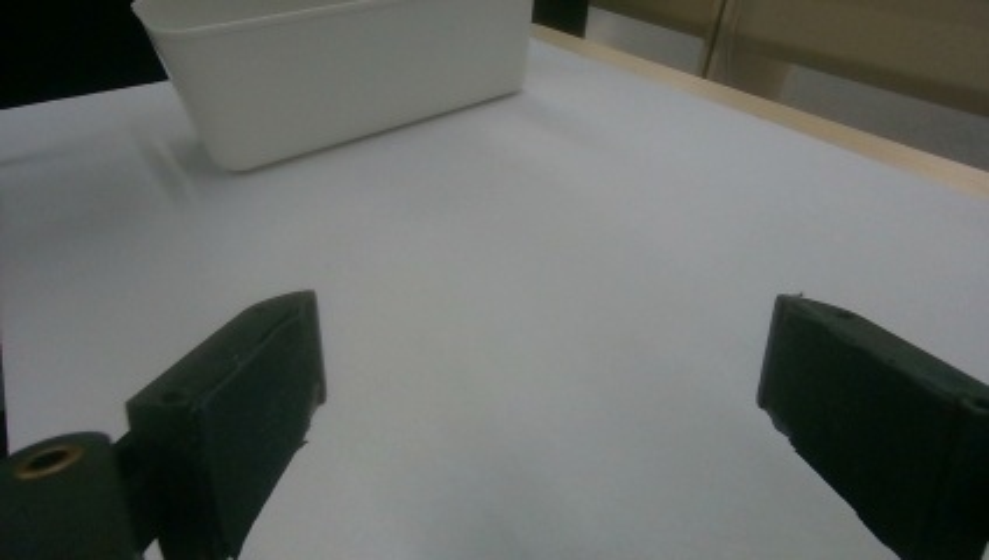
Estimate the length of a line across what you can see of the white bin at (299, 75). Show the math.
Physical span ≈ 25.5 cm
Edge pixels: (176, 85), (518, 85)
Span in pixels = 518 - 176 = 342 px
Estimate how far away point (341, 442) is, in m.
0.197
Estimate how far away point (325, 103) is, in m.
0.344
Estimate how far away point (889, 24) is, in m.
1.313
